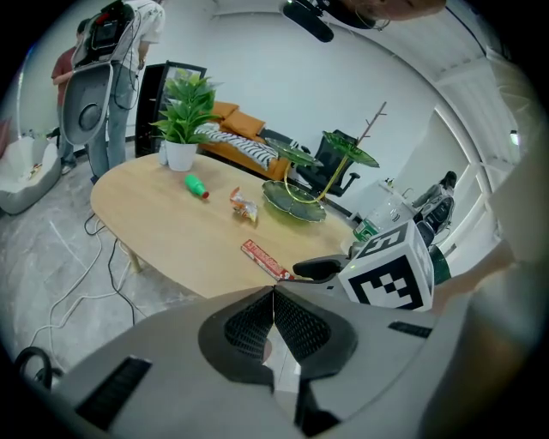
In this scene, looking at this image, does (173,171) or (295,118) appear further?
(295,118)

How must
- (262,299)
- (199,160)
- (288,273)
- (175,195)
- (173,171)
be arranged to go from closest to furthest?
(262,299), (288,273), (175,195), (173,171), (199,160)

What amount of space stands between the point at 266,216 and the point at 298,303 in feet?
0.988

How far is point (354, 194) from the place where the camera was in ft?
6.179

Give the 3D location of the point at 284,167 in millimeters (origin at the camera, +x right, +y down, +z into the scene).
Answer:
(128, -625, 1420)

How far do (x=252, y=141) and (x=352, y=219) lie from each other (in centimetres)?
202.6

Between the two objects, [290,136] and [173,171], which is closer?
[173,171]

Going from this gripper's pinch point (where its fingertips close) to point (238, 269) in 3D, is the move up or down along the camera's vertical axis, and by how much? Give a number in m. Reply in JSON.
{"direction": "down", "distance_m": 0.030}

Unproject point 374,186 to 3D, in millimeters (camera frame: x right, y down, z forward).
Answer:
(1563, -553, 1679)

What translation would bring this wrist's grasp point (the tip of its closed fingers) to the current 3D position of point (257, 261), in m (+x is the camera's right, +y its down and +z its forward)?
(-0.037, 0.019, 0.125)

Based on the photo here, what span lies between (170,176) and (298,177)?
1.952 metres

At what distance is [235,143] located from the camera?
1.377m

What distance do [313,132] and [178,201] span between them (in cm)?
201.1

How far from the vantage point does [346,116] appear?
4.503 feet

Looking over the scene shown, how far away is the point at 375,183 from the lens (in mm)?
1673

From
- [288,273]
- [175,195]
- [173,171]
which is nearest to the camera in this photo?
[288,273]

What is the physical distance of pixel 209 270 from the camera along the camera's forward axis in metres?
0.194

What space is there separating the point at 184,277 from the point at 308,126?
84.64 inches

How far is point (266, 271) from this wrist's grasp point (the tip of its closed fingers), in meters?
0.129

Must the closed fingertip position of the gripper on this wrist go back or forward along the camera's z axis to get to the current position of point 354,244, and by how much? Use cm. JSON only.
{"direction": "forward", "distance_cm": 4.4}

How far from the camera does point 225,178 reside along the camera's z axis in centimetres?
44.0

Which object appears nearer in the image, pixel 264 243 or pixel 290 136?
pixel 264 243

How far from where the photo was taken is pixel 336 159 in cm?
143.8

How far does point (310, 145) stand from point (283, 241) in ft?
6.305

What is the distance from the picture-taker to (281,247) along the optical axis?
298 millimetres

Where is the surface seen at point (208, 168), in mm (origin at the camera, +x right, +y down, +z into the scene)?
(-253, -209, 454)

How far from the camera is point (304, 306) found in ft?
0.229
